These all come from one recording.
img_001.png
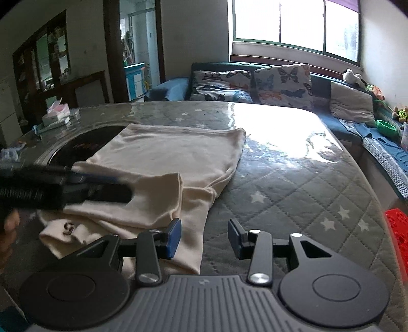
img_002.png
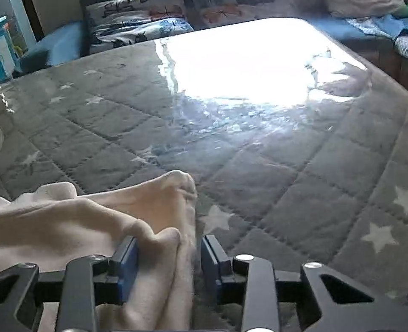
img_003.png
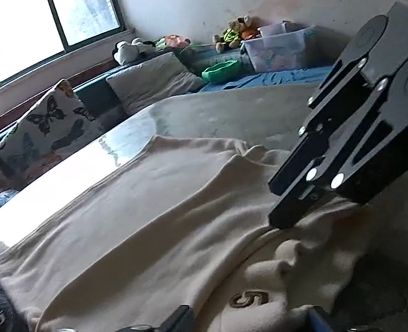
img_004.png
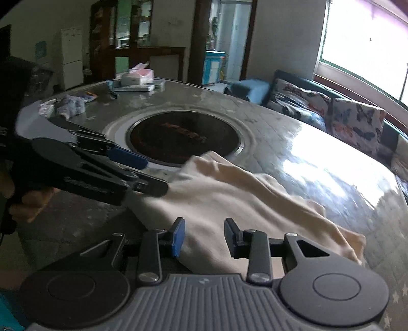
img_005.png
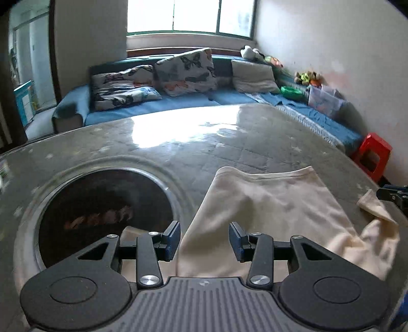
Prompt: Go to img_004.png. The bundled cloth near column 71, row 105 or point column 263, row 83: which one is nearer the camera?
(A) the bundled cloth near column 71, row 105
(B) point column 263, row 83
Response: (A)

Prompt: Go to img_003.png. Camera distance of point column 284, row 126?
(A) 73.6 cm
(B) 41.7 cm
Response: (B)

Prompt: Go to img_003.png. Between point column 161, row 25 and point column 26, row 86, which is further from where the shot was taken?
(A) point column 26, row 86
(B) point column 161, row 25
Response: (B)

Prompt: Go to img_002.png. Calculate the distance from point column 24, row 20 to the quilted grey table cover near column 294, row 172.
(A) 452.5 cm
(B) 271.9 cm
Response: (A)

